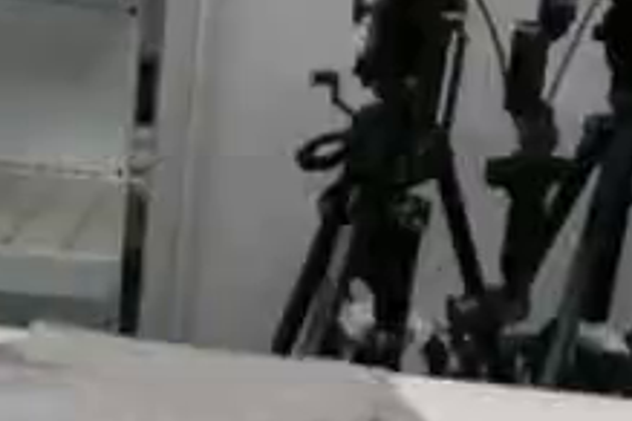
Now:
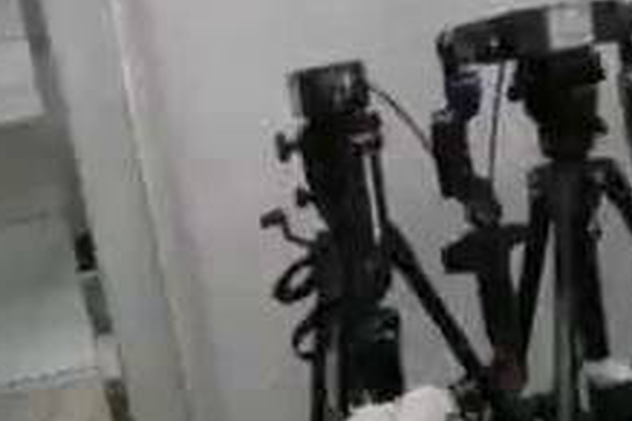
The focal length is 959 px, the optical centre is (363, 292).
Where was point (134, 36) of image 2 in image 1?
out of view
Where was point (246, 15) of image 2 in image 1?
out of view
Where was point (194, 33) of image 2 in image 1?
out of view
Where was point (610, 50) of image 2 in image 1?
out of view
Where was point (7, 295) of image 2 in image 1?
[27, 73]
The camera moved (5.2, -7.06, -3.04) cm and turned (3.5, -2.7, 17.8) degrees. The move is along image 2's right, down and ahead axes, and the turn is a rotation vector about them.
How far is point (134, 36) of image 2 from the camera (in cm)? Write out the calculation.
Same point in image 1: out of view, so can't triangulate
Depth ≈ 139.4 cm
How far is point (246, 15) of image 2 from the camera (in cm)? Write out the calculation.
Same point in image 1: out of view, so can't triangulate
Depth ≈ 143.3 cm
